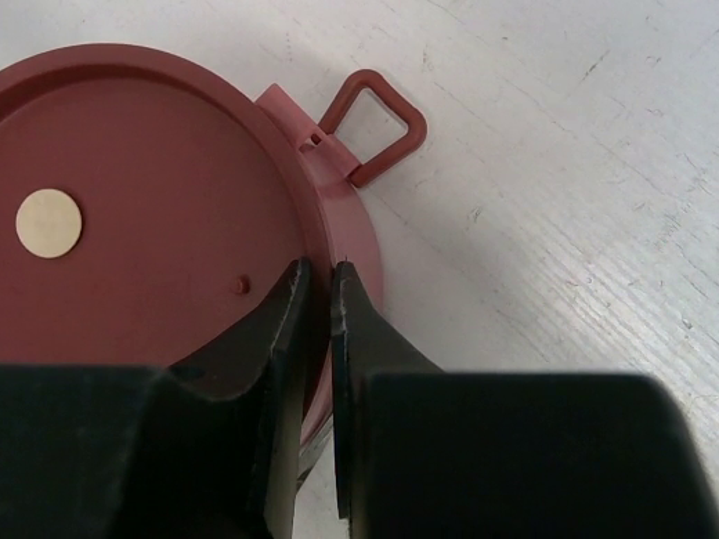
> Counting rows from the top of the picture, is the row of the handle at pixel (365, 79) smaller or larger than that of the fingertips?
Smaller
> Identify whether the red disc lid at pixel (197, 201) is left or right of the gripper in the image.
Left
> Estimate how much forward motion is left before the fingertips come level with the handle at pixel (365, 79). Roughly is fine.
About 10 cm
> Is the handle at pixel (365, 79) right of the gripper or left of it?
Right
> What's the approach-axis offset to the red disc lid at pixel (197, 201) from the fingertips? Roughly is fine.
About 2 cm
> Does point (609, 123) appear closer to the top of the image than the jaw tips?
Yes
